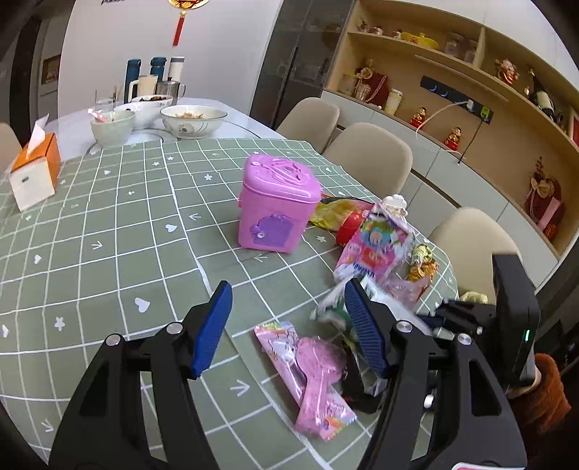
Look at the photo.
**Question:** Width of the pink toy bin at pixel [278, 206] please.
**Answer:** My estimate is 3.0 inches.

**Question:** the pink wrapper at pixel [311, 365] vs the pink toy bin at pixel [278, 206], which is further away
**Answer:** The pink toy bin is further away.

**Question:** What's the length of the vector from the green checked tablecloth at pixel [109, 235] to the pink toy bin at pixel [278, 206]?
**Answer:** Roughly 8.1 inches.

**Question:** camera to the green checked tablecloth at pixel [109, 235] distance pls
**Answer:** Estimated at 7.9 inches.

